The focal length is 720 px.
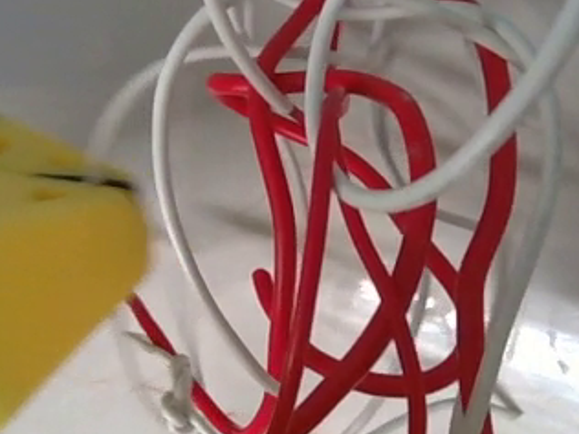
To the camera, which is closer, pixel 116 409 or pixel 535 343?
pixel 535 343

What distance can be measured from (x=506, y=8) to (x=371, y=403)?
0.266 feet

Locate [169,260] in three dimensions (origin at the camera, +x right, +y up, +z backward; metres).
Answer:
(-0.030, -0.011, -0.180)

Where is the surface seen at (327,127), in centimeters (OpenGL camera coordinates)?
(0.5, 1.1, -9.3)

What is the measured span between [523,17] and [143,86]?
0.301 ft

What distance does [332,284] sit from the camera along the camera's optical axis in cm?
15.0

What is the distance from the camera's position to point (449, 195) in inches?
5.07

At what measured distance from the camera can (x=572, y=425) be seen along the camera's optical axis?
0.405 ft

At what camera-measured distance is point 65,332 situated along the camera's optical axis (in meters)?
0.104

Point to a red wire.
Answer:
(292, 363)

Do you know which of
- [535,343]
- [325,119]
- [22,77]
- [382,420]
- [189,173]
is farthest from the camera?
[22,77]

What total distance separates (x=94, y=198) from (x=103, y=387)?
0.119 meters

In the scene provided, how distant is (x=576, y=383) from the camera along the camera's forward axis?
0.122m

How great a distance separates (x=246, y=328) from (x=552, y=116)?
87 mm

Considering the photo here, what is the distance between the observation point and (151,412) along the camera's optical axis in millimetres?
198

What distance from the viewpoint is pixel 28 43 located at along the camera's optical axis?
0.200m

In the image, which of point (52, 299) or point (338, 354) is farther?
point (338, 354)

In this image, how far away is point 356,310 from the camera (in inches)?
5.79
